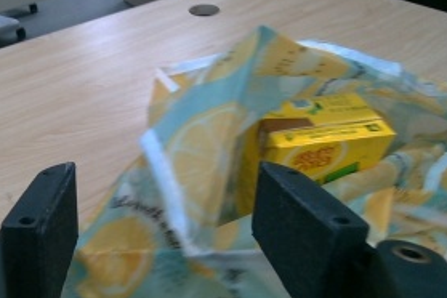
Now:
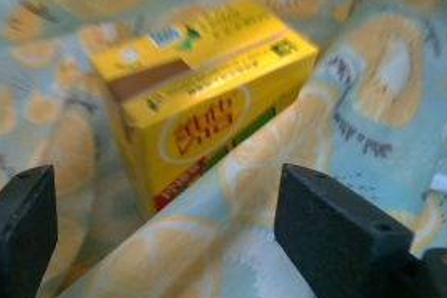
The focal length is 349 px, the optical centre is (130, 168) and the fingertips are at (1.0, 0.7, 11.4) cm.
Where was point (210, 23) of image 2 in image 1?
[330, 103]
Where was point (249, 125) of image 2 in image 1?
[339, 170]
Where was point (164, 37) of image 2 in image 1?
[300, 104]
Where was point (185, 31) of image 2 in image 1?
[313, 103]
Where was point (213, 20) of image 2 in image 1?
[332, 102]
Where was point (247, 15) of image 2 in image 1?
[354, 105]
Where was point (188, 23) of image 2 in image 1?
[316, 99]
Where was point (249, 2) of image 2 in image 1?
[357, 98]
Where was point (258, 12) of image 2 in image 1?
[362, 105]
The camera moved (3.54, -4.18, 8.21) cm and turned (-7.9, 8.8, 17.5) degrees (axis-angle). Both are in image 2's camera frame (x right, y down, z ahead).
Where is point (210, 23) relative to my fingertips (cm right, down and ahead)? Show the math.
Match in image 1: (330, 103)
Lens distortion: small
With the camera's turn undone = (330, 103) rotated by (7.9, -8.8, -17.5) degrees = (238, 10)
Disparity in x = 238 - 210 = 28 px
Pixels from centre = 238 - 130 = 108 px
Depth = (focal length * move right - pixels from centre * move ahead) / disparity = (349 * 3.54 - 108 * 8.21) / 28 = (1235.46 - 886.68) / 28 = 348.78 / 28 = 12.5 cm
Right of the camera = (x - centre x) * depth / focal length = (210 - 130) * 12.5 / 349 = 2.9 cm
Down from the camera = (y - centre y) * depth / focal length = (23 - 168) * 12.5 / 349 = -5.2 cm
Offset = (right, down, depth) - fingertips = (2.9, -5.2, 12.5) - (1.0, 0.7, 11.4) = (1.9, -5.9, 1.1) cm
Between the fingers? no
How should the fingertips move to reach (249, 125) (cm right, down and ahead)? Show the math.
Match in image 1: (339, 170)
Lens distortion: small
With the camera's turn undone = (339, 170) rotated by (7.9, -8.8, -17.5) degrees = (260, 72)
Disparity in y = 72 - 125 = -53 px
Pixels from centre = 72 - 168 = -96 px
Depth = (focal length * move down - pixels from centre * move ahead) / disparity = (349 * (-4.18) - (-96) * 8.21) / (-53) = (-1458.82 - (-788.16)) / (-53) = -670.66 / (-53) = 12.7 cm
Right of the camera = (x - centre x) * depth / focal length = (249 - 130) * 12.7 / 349 = 4.3 cm
Down from the camera = (y - centre y) * depth / focal length = (125 - 168) * 12.7 / 349 = -1.6 cm
Offset = (right, down, depth) - fingertips = (4.3, -1.6, 12.7) - (1.0, 0.7, 11.4) = (3.3, -2.3, 1.3) cm
Between the fingers? no
